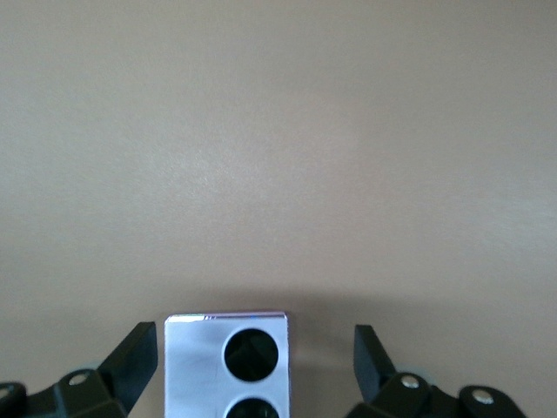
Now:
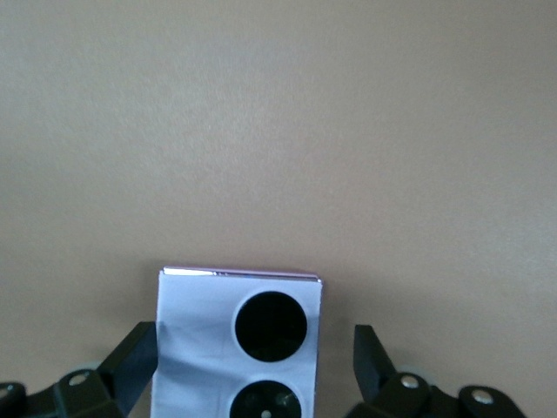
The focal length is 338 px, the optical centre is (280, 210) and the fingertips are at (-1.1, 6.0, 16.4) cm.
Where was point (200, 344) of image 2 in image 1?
[199, 373]
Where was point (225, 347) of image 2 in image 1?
[218, 374]
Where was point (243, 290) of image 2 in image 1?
[228, 329]
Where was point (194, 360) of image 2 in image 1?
[195, 386]
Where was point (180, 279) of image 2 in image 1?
[181, 325]
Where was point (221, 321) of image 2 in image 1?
[213, 354]
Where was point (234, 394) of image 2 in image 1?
[227, 410]
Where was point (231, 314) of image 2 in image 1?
[221, 348]
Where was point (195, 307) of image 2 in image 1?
[193, 345]
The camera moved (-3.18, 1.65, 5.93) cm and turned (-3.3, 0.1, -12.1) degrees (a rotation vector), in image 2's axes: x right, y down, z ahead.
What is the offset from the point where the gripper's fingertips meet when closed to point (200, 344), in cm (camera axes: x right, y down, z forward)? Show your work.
In image 1: (199, 373)
Lens distortion: small
Corrected for the turn = (199, 373) rotated by (3.3, -0.1, 12.1) degrees = (171, 330)
Disparity in x = 171 - 200 = -29 px
Pixels from centre = 171 - 280 = -109 px
Depth = (focal length * move right - pixels from centre * move ahead) / disparity = (338 * (-3.18) - (-109) * 5.93) / (-29) = (-1074.84 - (-646.37)) / (-29) = -428.47 / (-29) = 14.8 cm
Right of the camera = (x - centre x) * depth / focal length = (200 - 280) * 14.8 / 338 = -3.5 cm
Down from the camera = (y - centre y) * depth / focal length = (344 - 210) * 14.8 / 338 = 5.9 cm
Offset = (right, down, depth) - fingertips = (-3.5, 5.9, 14.8) - (-1.1, 6.0, 16.4) = (-2.4, -0.1, -1.6) cm
Would closing now pinch that exact spot? maybe
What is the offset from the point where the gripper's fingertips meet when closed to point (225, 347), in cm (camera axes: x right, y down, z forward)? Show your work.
In image 1: (218, 374)
Lens distortion: small
Corrected for the turn = (218, 374) rotated by (3.3, -0.1, 12.1) degrees = (189, 335)
Disparity in x = 189 - 225 = -36 px
Pixels from centre = 189 - 280 = -91 px
Depth = (focal length * move right - pixels from centre * move ahead) / disparity = (338 * (-3.18) - (-91) * 5.93) / (-36) = (-1074.84 - (-539.63)) / (-36) = -535.21 / (-36) = 14.9 cm
Right of the camera = (x - centre x) * depth / focal length = (225 - 280) * 14.9 / 338 = -2.4 cm
Down from the camera = (y - centre y) * depth / focal length = (347 - 210) * 14.9 / 338 = 6.0 cm
Offset = (right, down, depth) - fingertips = (-2.4, 6.0, 14.9) - (-1.1, 6.0, 16.4) = (-1.3, 0.0, -1.5) cm
Would closing now pinch that exact spot? yes
